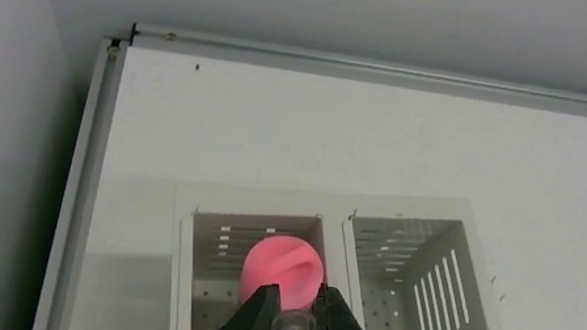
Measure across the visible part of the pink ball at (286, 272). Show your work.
Real size ≈ 4.1 cm
Opposite edges: (244, 265), (322, 278)
Size in the image = √((322 - 244)² + (278 - 265)²) = 79 px
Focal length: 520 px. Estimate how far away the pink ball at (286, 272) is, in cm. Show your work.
Distance = focal length × real size / size in the image = 520 × 4.1 / 79 = 27.0 cm
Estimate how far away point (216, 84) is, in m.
0.498
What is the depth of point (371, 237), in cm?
34.0
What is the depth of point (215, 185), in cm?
44.8
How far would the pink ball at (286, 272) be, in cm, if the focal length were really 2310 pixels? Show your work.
Distance = focal length × real size / size in the image = 2310 × 4.1 / 79 = 119.9 cm
